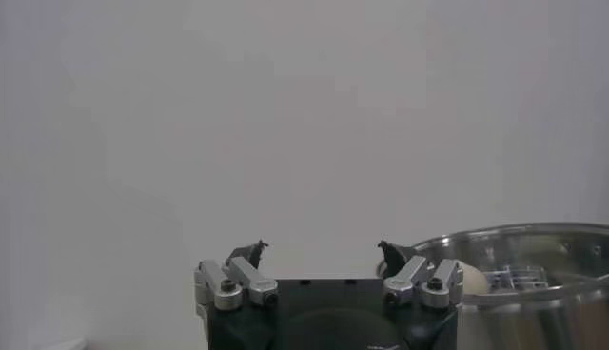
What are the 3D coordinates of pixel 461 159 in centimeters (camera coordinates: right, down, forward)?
(34.2, -3.7, 68.8)

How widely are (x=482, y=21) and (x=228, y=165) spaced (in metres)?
0.637

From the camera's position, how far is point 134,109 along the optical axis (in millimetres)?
647

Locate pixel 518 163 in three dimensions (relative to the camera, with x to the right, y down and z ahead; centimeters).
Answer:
(47.2, -2.9, 69.0)

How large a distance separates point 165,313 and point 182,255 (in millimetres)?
132

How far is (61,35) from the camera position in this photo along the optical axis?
2.046ft

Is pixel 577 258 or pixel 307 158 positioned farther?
pixel 307 158

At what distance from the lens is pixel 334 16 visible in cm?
66.5

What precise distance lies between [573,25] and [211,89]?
0.805 metres

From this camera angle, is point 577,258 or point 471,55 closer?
point 577,258

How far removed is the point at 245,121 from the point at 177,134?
14.6 centimetres

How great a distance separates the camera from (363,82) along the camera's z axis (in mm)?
676

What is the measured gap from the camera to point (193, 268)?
0.673 metres

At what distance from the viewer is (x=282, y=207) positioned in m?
0.679

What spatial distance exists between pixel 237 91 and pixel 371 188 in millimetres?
355

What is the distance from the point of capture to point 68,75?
0.632 m

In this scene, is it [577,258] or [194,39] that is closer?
[577,258]

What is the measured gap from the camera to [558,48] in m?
0.688

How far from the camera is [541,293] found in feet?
0.847

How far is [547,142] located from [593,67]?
195mm

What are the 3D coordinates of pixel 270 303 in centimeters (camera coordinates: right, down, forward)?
(-1.8, 6.4, 15.6)
